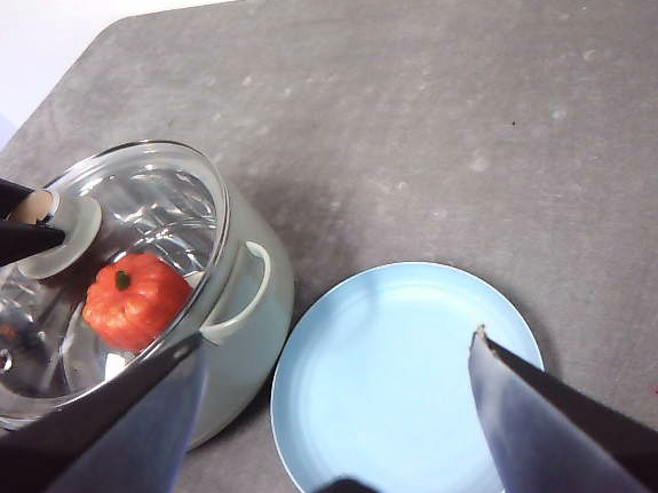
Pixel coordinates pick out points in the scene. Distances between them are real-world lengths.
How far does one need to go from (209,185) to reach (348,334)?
0.540 feet

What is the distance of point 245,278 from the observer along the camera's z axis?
36.2cm

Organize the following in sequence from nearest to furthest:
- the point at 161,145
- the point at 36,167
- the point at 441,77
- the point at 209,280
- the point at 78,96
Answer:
the point at 209,280
the point at 161,145
the point at 441,77
the point at 36,167
the point at 78,96

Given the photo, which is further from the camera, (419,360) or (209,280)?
(419,360)

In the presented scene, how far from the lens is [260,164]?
1.955ft

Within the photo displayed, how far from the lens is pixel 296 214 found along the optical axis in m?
0.532

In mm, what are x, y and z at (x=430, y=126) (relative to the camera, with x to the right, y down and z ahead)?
(105, -124, 532)

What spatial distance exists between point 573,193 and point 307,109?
325 mm

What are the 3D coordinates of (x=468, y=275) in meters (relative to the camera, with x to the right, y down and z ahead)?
(0.107, 0.022, 0.393)

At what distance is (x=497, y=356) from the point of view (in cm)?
11.2

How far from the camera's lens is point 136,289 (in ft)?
1.318

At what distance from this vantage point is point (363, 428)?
1.254 feet

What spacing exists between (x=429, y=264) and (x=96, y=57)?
0.783m

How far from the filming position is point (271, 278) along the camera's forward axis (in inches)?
13.49

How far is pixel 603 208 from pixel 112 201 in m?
0.424

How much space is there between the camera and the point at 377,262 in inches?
18.21

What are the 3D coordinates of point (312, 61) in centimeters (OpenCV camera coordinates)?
(-2.1, -24.1, 67.2)

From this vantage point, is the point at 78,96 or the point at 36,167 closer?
the point at 36,167

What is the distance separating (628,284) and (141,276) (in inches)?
14.41

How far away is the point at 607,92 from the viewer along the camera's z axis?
472 millimetres

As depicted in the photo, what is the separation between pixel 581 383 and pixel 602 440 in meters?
0.303

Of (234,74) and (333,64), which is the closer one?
(333,64)

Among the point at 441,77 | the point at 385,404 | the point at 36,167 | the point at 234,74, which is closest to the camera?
the point at 385,404
